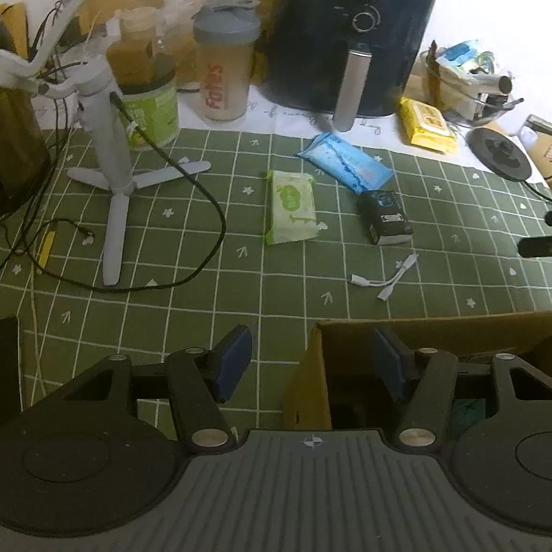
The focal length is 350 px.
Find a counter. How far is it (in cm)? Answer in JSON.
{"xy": [268, 298], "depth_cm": 37.0}
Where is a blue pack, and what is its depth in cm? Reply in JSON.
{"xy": [344, 166], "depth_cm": 48.5}
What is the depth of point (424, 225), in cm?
47.2
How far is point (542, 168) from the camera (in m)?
1.005
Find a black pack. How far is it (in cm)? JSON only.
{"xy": [386, 218], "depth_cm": 42.8}
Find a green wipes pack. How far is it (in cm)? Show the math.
Pixel: (292, 208)
Endpoints: (270, 207), (315, 209)
Apparent size = √((315 − 270)² + (209 − 207)²) = 45 px
Actual size ≈ 5.4 cm
Depth = focal length × actual size / apparent size = 350 × 5.4 / 45 = 42.0 cm
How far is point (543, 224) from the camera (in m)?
0.542
